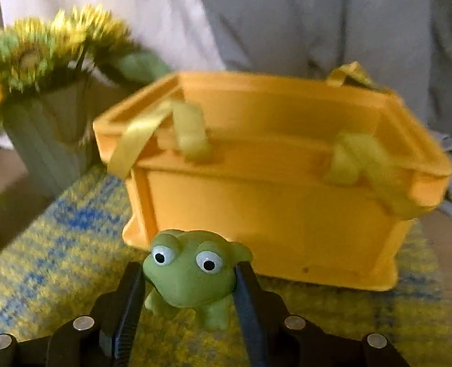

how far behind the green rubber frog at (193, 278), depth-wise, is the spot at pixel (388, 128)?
Approximately 7 in
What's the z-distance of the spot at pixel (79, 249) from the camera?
Approximately 11 in
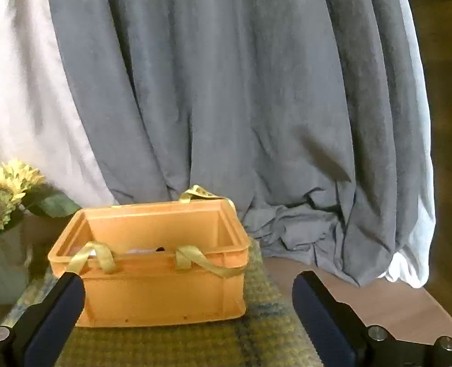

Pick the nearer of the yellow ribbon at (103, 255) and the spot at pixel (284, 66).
The yellow ribbon at (103, 255)
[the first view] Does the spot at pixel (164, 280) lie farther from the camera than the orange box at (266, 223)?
Nope
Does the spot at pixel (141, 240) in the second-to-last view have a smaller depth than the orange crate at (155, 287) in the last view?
Yep
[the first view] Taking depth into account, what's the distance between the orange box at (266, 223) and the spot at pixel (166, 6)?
Approximately 14 in
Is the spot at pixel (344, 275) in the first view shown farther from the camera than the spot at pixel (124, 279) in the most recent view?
Nope
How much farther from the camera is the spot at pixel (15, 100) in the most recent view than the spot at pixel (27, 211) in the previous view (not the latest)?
3 in
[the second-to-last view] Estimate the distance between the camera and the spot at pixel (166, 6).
Approximately 14 in
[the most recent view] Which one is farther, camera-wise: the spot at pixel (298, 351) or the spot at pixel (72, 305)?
The spot at pixel (298, 351)
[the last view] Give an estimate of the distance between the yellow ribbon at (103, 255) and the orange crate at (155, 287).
Approximately 4 in
